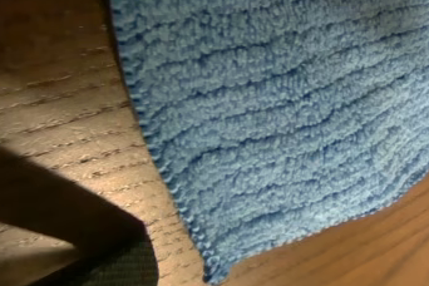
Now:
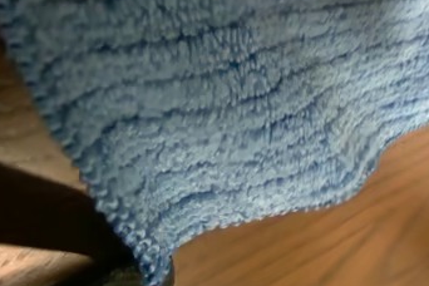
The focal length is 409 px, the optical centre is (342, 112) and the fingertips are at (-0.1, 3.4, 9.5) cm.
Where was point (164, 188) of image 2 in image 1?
[237, 208]
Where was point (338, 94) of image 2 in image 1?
[394, 115]
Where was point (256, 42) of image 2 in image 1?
[311, 84]
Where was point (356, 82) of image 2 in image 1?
[415, 99]
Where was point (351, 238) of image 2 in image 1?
[416, 236]
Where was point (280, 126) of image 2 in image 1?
[331, 148]
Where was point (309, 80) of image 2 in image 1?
[360, 110]
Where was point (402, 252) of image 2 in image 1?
out of view
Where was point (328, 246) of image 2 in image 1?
[393, 242]
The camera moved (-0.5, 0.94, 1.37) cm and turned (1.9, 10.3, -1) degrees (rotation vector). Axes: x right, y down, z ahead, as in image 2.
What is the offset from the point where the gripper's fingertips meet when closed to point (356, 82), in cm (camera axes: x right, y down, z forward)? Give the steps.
Same point in image 1: (415, 99)
Lens distortion: small
With the camera's turn undone = (415, 99) rotated by (-1.9, -10.3, 1) degrees = (341, 113)
Parallax in y = 113 - 82 = 31 px
Pixels from centre = 113 - 112 = 1 px
Depth = (focal length * move down - pixels from centre * move ahead) / parallax = (409 * 0.94 - 1 * 1.37) / 31 = (384.46 - 1.37) / 31 = 383.09 / 31 = 12.4 cm
Right of the camera = (x - centre x) * depth / focal length = (356 - 342) * 12.4 / 409 = 0.4 cm
Down from the camera = (y - centre y) * depth / focal length = (82 - 112) * 12.4 / 409 = -0.9 cm
Offset = (right, down, depth) - fingertips = (0.4, -0.9, 12.4) - (-0.1, 3.4, 9.5) = (0.5, -4.3, 2.9) cm
Between the fingers? no
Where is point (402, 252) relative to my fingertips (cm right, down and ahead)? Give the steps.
Same point in image 1: out of view, so can't triangulate
Depth by eye ≈ 22.4 cm
Right of the camera = (x - centre x) * depth / focal length = (402 - 342) * 22.4 / 409 = 3.3 cm
Down from the camera = (y - centre y) * depth / focal length = (252 - 112) * 22.4 / 409 = 7.7 cm
Offset = (right, down, depth) - fingertips = (3.3, 7.7, 22.4) - (-0.1, 3.4, 9.5) = (3.4, 4.3, 12.9) cm
Between the fingers? no
